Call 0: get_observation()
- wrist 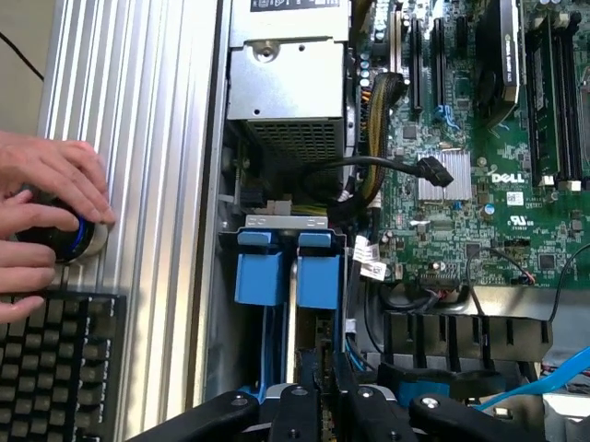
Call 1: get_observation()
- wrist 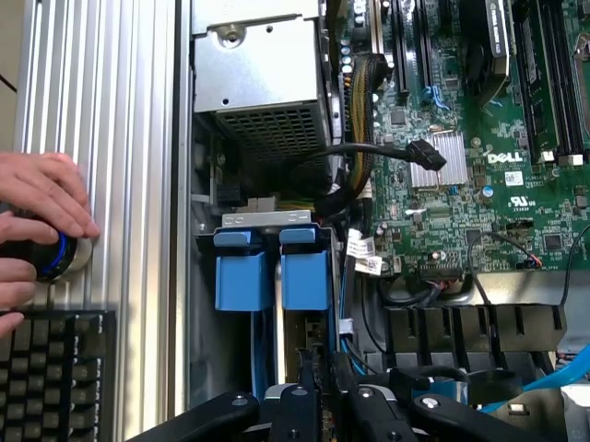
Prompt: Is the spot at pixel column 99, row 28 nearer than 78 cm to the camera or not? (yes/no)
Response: Yes

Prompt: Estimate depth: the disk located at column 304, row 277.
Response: 17.2 cm

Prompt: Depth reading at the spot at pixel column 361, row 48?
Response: 32.8 cm

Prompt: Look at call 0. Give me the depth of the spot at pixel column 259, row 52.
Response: 20.5 cm

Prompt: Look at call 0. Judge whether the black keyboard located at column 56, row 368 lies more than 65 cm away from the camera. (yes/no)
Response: No

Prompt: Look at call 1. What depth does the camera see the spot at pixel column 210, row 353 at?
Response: 19.8 cm

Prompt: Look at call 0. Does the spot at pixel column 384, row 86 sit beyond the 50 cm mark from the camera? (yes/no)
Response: No

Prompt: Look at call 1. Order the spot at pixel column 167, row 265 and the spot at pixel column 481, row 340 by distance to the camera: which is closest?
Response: The spot at pixel column 481, row 340

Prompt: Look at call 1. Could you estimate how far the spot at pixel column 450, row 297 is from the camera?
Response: 30.1 cm

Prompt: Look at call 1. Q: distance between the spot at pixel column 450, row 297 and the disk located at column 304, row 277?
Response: 18.3 cm

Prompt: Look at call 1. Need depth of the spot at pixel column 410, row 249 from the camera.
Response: 29.9 cm

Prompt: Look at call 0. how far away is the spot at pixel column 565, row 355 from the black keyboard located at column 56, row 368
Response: 44.8 cm

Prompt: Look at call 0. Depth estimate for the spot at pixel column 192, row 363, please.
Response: 17.7 cm

